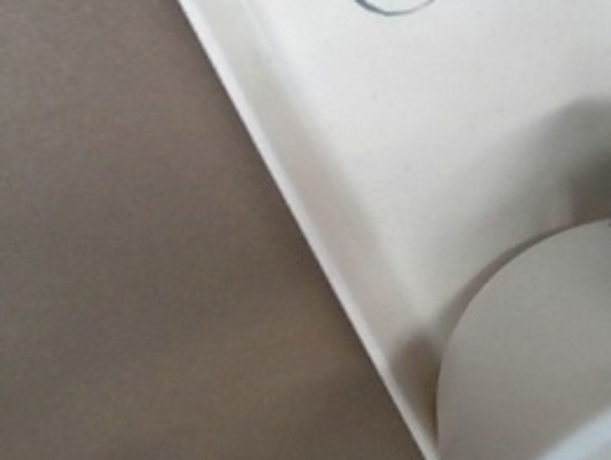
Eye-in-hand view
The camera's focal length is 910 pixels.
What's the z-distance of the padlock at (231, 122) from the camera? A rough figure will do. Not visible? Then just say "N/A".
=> N/A
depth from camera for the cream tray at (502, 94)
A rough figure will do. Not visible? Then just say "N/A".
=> Around 0.19 m
